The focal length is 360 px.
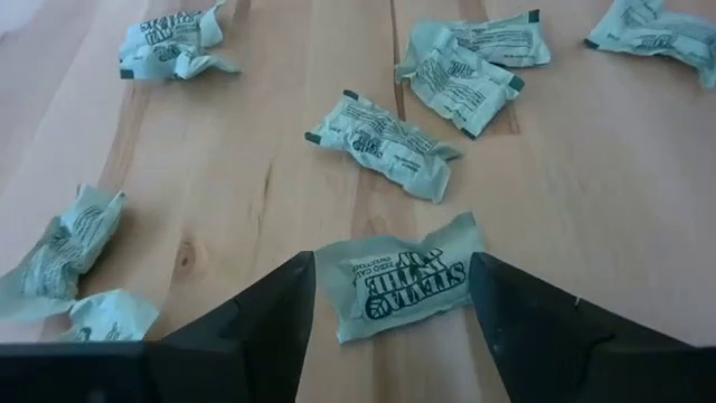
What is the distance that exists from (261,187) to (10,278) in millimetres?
87

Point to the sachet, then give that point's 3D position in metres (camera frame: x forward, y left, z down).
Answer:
[348,308], at (0.112, 0.004, 0.032)

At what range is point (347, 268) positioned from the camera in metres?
0.116

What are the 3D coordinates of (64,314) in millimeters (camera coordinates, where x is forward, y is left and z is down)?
(125, 104, 38)

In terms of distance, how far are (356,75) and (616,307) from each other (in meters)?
0.131

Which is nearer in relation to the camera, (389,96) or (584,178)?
(584,178)

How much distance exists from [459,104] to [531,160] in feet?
0.117

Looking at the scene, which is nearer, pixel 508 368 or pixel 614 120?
pixel 508 368

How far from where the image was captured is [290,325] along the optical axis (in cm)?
8.0

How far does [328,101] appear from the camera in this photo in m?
0.158

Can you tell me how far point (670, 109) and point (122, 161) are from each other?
0.222 meters

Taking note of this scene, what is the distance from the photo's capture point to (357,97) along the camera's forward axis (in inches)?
5.74

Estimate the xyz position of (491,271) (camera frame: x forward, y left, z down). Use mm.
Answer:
(91, -33, 17)

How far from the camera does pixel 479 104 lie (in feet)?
0.466

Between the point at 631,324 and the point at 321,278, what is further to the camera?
the point at 321,278

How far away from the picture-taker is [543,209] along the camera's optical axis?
12.3 cm

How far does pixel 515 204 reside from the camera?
12.5 cm

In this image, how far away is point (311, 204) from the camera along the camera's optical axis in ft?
0.442
